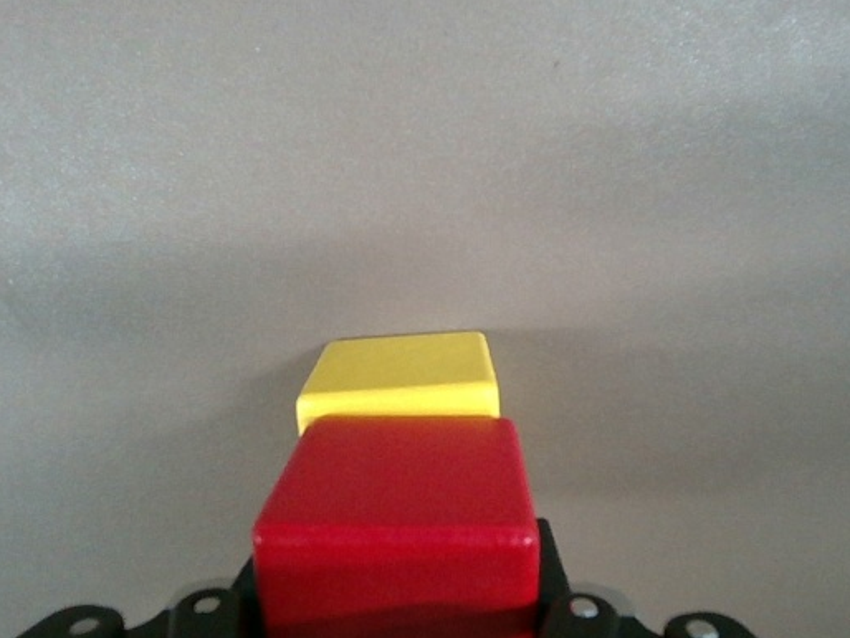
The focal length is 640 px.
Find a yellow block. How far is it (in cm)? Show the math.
Pixel: (434, 372)
Endpoints: (304, 387), (494, 371)
Span in pixels = √((494 − 304)² + (387 − 371)²) = 191 px
Actual span ≈ 4.9 cm
Depth = focal length × actual span ÷ span in pixels = 640 × 4.9 ÷ 191 = 16.4 cm
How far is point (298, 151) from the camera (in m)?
0.19
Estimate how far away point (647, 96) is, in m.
0.19
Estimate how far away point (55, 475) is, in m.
0.22
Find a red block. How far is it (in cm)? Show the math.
Pixel: (397, 534)
Endpoints: (257, 570), (538, 570)
Span in pixels = 538 − 257 = 281 px
Actual span ≈ 4.9 cm
Depth = focal length × actual span ÷ span in pixels = 640 × 4.9 ÷ 281 = 11.2 cm
